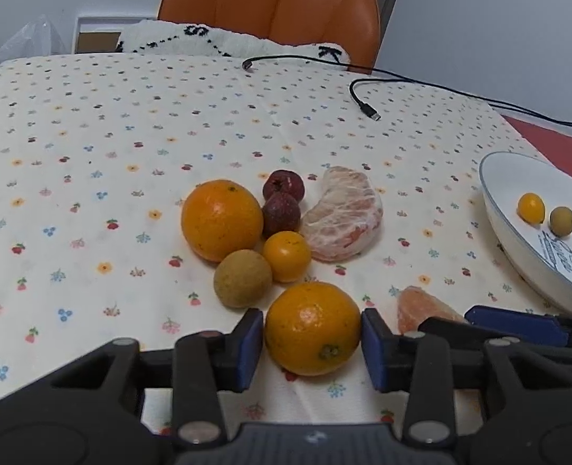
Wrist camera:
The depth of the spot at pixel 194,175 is 0.254 meters.
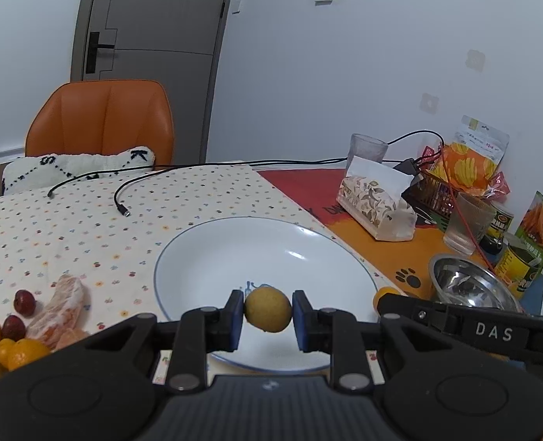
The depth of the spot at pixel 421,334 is 0.080 meters.
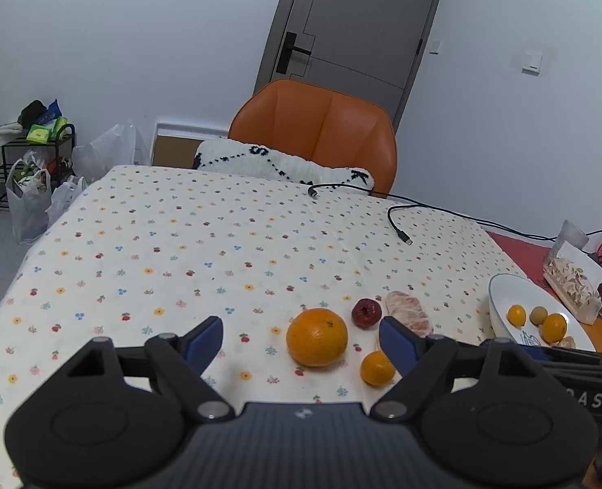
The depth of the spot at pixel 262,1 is 1.180 meters.
